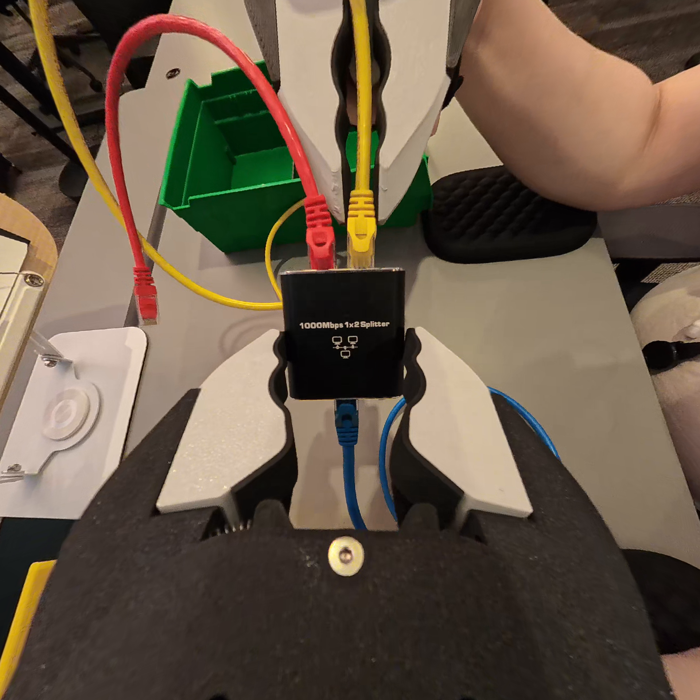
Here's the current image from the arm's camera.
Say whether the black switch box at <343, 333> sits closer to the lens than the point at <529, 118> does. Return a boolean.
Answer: True
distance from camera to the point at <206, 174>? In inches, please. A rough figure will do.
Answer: 16 in.
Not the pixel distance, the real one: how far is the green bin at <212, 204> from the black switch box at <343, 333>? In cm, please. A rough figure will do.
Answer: 28 cm.
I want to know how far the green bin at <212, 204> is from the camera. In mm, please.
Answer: 317 mm.
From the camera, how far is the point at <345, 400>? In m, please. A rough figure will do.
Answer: 0.14 m.
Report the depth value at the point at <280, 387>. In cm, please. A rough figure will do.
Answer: 10 cm.
